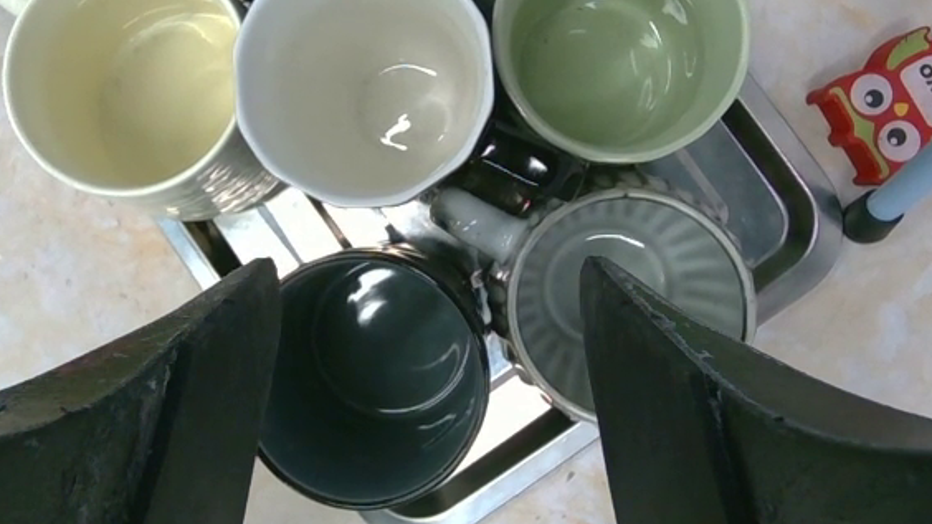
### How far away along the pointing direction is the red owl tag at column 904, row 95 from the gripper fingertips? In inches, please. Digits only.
5.5

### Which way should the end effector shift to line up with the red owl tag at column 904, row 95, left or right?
right

